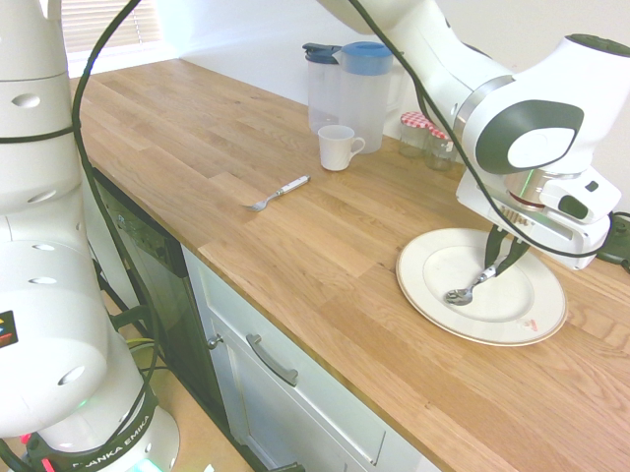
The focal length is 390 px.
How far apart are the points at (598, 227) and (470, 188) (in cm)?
16.9
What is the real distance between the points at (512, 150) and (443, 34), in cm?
14.7
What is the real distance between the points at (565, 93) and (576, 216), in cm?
14.9
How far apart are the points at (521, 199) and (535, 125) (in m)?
0.15
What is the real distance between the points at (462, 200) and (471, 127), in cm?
21.3
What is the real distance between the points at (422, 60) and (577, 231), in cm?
27.7
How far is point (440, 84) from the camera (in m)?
0.45
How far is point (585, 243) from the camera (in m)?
0.46
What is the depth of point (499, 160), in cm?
39.3
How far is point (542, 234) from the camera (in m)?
0.51
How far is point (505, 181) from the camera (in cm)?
50.0
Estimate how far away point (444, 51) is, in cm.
43.0
